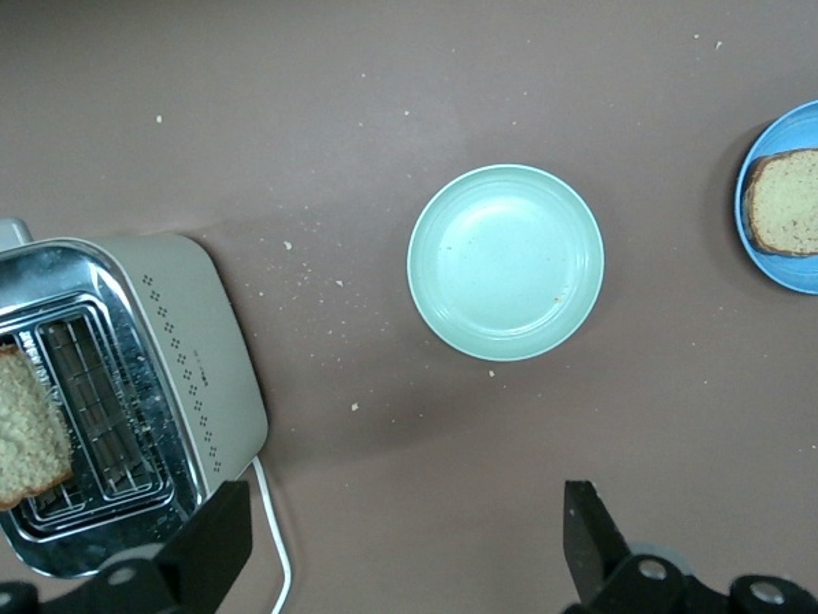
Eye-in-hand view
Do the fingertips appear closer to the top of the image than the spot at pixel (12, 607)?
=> Yes.
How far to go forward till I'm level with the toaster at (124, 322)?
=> About 21.1 cm.
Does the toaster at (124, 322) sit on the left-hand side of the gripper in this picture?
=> Yes.
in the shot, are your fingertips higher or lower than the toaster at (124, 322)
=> Lower.
